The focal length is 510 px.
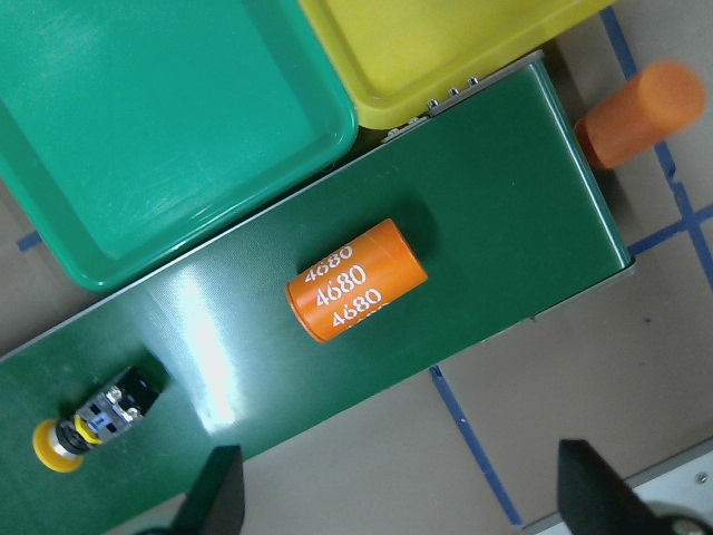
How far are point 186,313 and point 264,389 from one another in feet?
0.252

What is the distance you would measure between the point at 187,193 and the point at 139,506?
240mm

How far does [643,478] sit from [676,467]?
0.030 m

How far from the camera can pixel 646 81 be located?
1.107 feet

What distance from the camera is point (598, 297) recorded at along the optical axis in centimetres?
42.4

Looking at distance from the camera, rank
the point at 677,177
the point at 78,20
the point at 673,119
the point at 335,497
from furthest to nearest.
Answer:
the point at 335,497
the point at 677,177
the point at 78,20
the point at 673,119

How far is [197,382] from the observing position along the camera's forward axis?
368 millimetres

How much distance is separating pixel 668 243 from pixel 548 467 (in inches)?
8.57

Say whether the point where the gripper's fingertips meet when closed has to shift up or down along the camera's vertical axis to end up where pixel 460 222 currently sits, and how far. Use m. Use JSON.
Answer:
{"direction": "up", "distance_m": 0.088}

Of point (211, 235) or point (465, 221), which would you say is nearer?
point (465, 221)

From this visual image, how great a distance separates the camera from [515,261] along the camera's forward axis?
34.9 cm

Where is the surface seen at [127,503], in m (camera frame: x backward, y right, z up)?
(-0.384, -0.176, -0.179)

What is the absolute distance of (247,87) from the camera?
0.385 m

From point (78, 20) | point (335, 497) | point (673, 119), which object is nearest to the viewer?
point (673, 119)

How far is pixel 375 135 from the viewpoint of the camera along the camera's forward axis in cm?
39.3

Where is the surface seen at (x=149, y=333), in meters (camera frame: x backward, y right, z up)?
(-0.362, -0.150, -0.049)

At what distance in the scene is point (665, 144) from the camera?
1.311 ft

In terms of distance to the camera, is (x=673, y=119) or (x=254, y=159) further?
(x=254, y=159)

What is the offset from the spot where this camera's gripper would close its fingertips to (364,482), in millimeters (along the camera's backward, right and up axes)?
(-297, -9, -134)

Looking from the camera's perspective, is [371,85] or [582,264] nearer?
[582,264]

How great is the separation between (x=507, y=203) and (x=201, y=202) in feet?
0.761

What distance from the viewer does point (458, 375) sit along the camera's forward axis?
1.432 ft

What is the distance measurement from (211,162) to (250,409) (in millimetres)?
189

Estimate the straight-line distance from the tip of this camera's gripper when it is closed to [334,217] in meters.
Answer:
0.210

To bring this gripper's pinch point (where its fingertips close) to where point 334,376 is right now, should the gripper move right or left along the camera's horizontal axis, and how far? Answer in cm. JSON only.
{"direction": "left", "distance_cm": 3.1}

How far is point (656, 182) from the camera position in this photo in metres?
0.406

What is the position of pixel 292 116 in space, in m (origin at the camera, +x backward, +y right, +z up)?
(-0.389, -0.053, 0.111)
